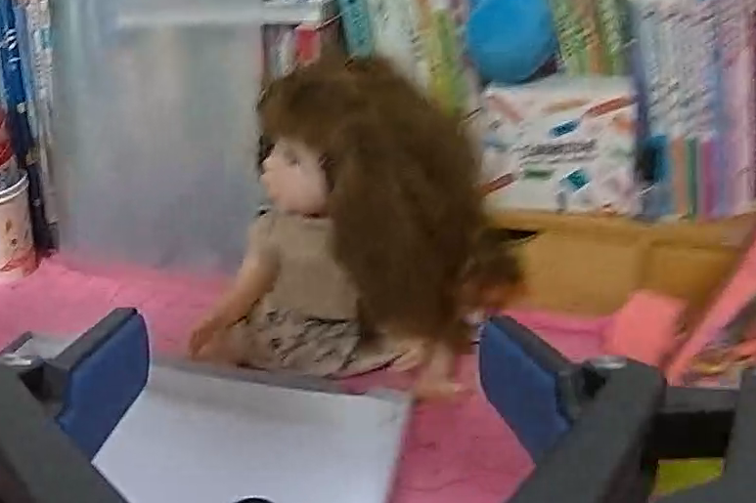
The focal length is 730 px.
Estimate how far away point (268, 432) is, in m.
0.47
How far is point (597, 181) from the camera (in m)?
0.54
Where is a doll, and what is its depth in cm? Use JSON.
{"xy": [370, 260], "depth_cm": 46.8}
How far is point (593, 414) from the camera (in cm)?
7.7
